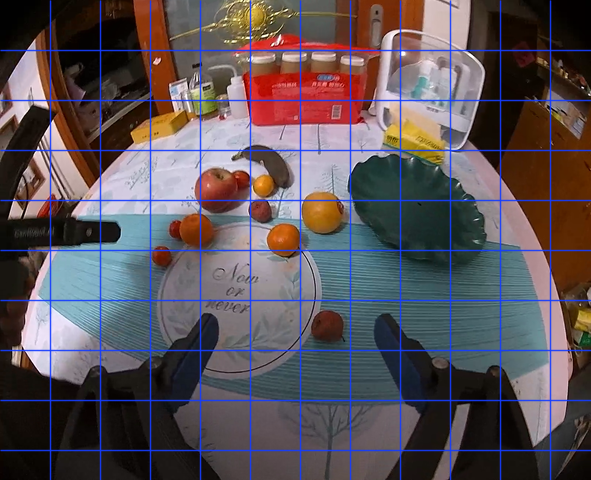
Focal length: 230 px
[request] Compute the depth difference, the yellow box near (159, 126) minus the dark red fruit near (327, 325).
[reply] 306 mm.
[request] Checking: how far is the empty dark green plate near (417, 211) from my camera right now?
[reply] 306 mm.
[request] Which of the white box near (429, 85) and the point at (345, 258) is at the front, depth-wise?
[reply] The point at (345, 258).
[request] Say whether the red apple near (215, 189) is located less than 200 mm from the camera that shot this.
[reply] No.
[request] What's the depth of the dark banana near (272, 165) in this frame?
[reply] 347 mm.
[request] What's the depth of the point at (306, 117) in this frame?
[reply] 479 mm.
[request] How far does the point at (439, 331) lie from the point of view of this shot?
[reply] 210 mm.
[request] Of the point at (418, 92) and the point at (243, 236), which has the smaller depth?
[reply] The point at (243, 236).
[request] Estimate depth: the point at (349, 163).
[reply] 390 mm.
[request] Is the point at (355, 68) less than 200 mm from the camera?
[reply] No.
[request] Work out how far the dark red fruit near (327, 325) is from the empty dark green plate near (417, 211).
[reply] 231 mm.
